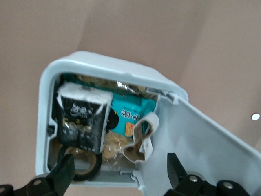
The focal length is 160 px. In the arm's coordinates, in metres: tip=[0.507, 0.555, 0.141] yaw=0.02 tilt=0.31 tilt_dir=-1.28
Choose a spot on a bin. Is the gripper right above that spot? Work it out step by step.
Bin: at (48, 122)
Where the gripper would land: (120, 134)
Error right in the image ≈ -0.071 m
Error up in the image ≈ 0.034 m
Image right, in the arm's axes = (cos(yaw), sin(yaw)) = (cos(0.02), sin(0.02)) = (1.000, 0.020)
Image up, in the arm's axes = (-sin(yaw), cos(yaw)) = (-0.020, 1.000)
Move = error right * image right + error up * image up = -0.071 * (1.000, 0.020) + 0.034 * (-0.020, 1.000) = (-0.072, 0.033) m
Target = tip + move = (0.507, 0.555) + (-0.072, 0.033) = (0.435, 0.588) m
Distance to move = sqrt((-0.072)^2 + 0.033^2) = 0.079 m
Lined up (within 0.02 m)? 0.079 >= 0.02, so no
